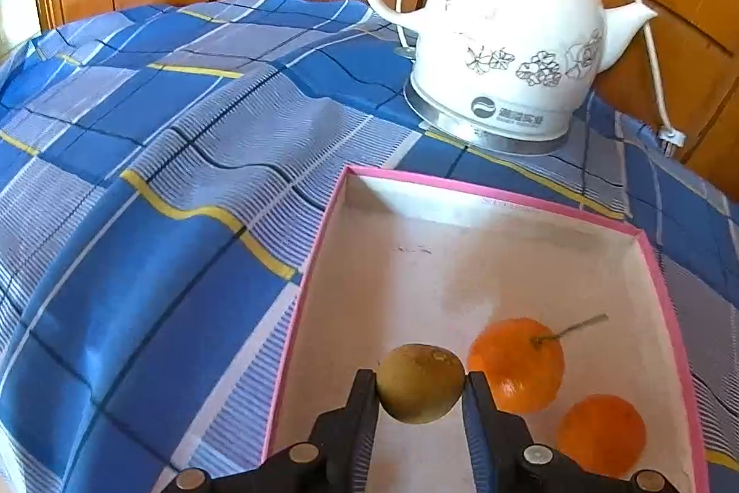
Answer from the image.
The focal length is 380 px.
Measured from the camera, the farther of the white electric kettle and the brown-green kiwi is the white electric kettle.
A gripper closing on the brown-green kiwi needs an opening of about 0.025m.
